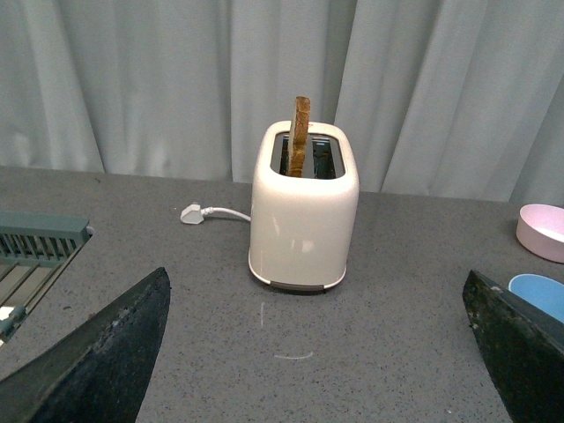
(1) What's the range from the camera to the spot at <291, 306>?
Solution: Approx. 45.8 cm.
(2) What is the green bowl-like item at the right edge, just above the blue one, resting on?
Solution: The item above the blue one at the right edge is pink, not green, and it rests on the dark grey tabletop.
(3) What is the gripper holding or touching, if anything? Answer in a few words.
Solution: Nothing
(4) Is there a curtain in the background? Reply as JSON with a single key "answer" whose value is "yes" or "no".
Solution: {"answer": "yes"}
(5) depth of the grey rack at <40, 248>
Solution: Approx. 57.6 cm.
